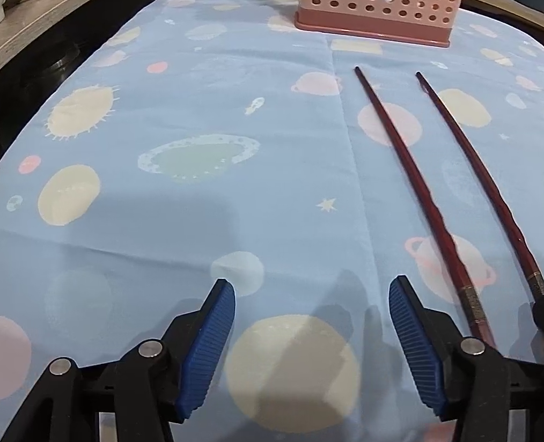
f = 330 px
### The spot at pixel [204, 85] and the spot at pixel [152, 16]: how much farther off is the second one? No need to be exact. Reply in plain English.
Around 102 millimeters deeper.

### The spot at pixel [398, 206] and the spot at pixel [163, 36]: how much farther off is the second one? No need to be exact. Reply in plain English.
Around 127 millimeters deeper.

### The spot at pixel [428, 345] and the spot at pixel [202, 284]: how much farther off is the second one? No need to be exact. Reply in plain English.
Around 69 millimeters deeper.

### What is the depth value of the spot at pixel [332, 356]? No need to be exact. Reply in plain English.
Depth: 127 millimeters.

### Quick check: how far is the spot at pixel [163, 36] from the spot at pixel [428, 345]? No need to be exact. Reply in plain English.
Straight line: 355 millimeters.

